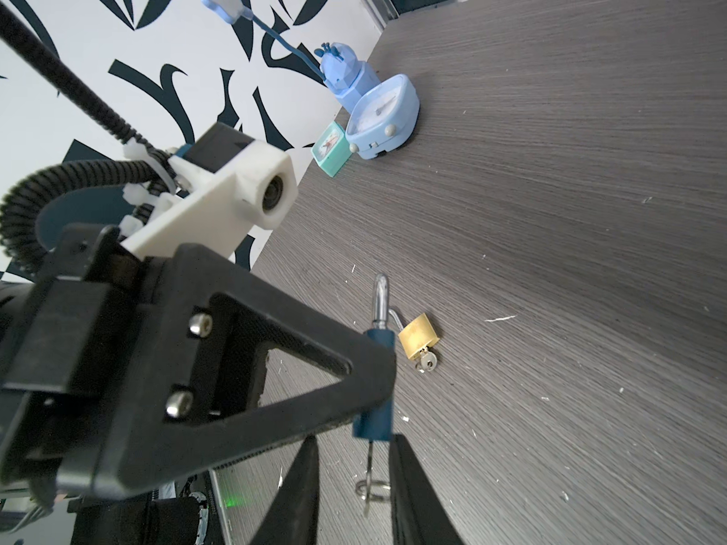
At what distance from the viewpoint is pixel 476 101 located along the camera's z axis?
352 mm

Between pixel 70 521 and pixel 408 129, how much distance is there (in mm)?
534

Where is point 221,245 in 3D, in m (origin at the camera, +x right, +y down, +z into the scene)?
(-0.070, -0.012, 0.149)

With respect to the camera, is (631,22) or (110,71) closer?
(631,22)

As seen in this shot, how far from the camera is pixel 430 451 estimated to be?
0.250 metres

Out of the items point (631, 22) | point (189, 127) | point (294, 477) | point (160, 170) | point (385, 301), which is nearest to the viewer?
point (294, 477)

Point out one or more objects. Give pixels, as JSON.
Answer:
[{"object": "key", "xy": [369, 460]}]

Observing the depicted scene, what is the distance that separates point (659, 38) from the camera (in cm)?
25.2

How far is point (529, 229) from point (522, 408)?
0.445ft

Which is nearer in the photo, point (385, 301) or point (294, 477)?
point (294, 477)

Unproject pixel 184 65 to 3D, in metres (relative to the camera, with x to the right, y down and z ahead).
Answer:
(-0.274, -0.297, 0.463)

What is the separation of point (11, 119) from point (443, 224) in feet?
1.825

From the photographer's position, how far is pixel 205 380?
0.092 metres

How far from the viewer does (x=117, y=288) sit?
0.090 metres

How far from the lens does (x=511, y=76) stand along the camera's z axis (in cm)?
33.2

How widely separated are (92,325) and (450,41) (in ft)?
1.633

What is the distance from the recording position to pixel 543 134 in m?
0.286

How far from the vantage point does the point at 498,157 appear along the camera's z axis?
0.309m
